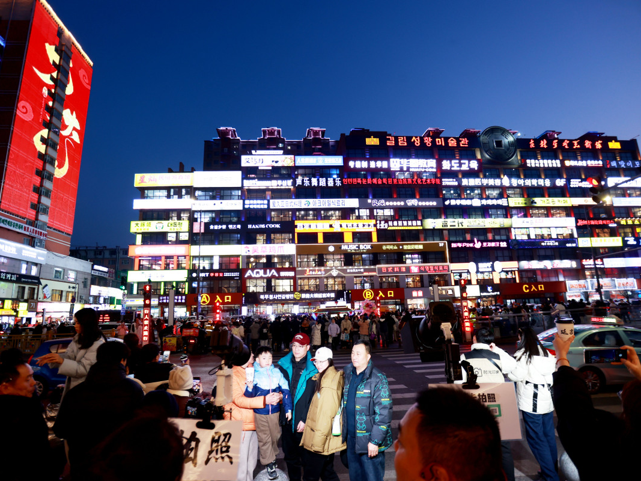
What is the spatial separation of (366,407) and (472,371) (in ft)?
4.11

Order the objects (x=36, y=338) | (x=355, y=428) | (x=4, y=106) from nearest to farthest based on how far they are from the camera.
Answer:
(x=355, y=428) < (x=36, y=338) < (x=4, y=106)

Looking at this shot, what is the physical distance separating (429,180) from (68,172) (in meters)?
57.8

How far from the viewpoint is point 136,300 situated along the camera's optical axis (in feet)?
201

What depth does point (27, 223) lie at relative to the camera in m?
45.8

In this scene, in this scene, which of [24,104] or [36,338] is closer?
[36,338]

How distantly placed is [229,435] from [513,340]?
2065 centimetres

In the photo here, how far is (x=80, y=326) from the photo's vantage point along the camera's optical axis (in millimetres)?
4504

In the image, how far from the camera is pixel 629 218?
61.8m

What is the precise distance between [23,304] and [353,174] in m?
49.4

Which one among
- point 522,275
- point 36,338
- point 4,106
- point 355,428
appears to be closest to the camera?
point 355,428

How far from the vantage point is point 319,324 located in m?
20.5

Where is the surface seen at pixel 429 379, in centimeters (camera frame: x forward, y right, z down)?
(1089, 333, 425)

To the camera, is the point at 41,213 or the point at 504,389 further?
the point at 41,213

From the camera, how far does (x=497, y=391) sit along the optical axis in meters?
4.19

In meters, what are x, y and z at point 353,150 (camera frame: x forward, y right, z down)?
(60.93, 5.62, -15.58)

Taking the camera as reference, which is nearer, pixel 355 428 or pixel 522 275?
pixel 355 428

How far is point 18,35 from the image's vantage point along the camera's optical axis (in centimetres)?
4752

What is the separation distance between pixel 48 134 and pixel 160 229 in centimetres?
2005

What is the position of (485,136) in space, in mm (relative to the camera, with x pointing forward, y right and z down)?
(62688, 28844, -18339)

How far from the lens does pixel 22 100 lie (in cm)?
4530

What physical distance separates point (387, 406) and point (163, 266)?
55.8m

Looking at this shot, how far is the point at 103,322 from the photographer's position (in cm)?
2329
